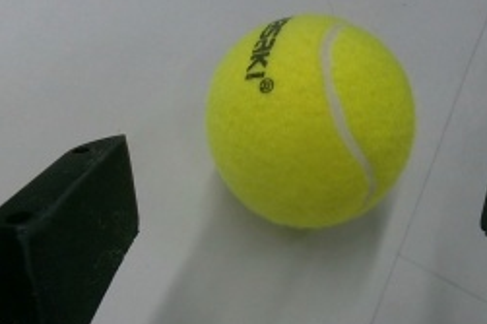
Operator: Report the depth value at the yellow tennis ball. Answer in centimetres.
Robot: Roughly 10.7 centimetres.
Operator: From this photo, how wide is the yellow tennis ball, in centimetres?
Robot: Roughly 6.1 centimetres.
